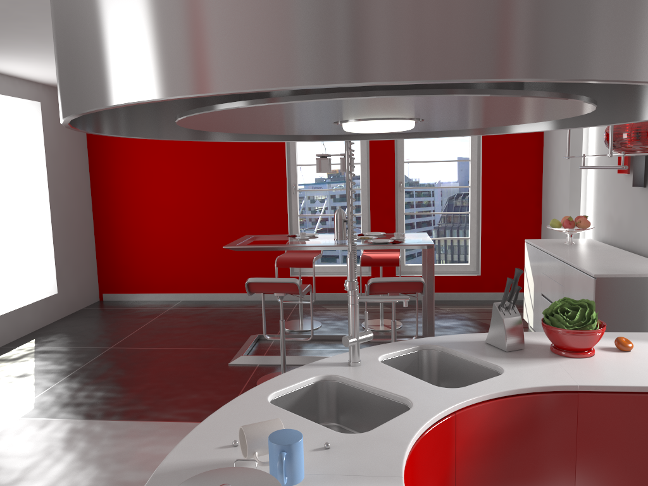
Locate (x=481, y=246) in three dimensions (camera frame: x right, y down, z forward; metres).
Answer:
(1.86, 0.04, 6.65)

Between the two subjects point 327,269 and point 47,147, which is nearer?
point 47,147

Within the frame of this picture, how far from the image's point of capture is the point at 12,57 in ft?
15.4

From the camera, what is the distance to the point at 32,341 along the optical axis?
5522 mm

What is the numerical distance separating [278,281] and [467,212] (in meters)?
3.53

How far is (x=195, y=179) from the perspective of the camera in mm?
6899

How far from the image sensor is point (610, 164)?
16.6ft

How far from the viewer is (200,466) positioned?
140cm

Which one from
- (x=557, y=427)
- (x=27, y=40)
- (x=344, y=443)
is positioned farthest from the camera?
(x=27, y=40)

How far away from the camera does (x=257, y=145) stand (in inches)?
266

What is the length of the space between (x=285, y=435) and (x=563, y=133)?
5322 mm

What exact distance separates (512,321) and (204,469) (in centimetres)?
134

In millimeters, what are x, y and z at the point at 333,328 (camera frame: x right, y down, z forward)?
(93, 869, 5687)

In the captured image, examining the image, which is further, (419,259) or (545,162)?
(419,259)

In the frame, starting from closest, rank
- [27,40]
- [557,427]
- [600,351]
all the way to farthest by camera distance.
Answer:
[557,427]
[600,351]
[27,40]

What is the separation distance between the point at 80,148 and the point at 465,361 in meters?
6.06

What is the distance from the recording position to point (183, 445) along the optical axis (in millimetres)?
1507

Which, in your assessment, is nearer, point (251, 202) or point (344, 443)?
point (344, 443)

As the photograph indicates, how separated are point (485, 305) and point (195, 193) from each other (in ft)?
12.2

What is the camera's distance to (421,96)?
41 centimetres

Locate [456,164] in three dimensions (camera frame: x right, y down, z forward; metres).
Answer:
(1.58, -0.93, 6.68)

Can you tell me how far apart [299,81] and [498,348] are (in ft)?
6.91

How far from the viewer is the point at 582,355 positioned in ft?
6.86
